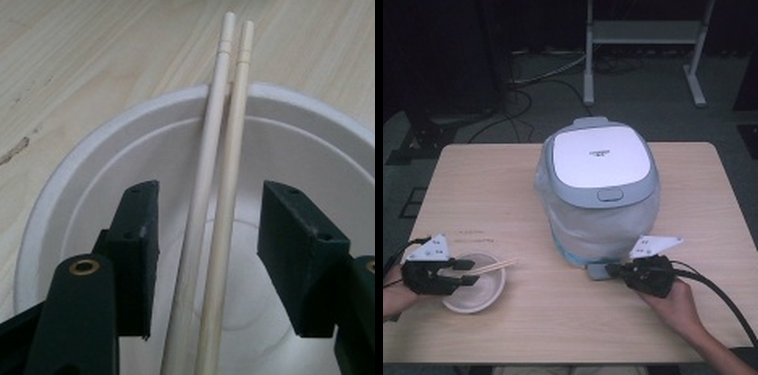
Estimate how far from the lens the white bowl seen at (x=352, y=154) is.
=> around 12.8 cm
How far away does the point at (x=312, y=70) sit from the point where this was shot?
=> around 20.3 cm
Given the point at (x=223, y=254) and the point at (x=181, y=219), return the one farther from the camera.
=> the point at (x=181, y=219)
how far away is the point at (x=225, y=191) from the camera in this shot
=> around 8.9 cm
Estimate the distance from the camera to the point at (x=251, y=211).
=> around 15.6 cm
